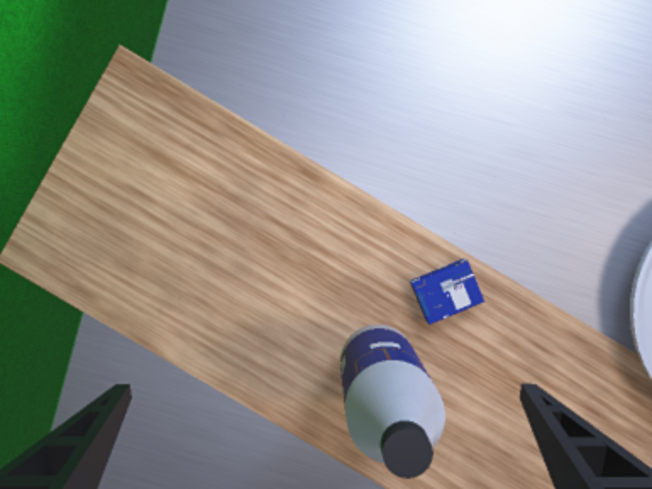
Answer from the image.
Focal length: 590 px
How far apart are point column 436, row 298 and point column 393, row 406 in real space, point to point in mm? 156 mm
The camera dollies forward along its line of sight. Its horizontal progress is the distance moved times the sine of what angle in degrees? 6 deg
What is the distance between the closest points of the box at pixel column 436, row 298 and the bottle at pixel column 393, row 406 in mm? 23 mm
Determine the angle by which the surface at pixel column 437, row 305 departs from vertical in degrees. 90 deg
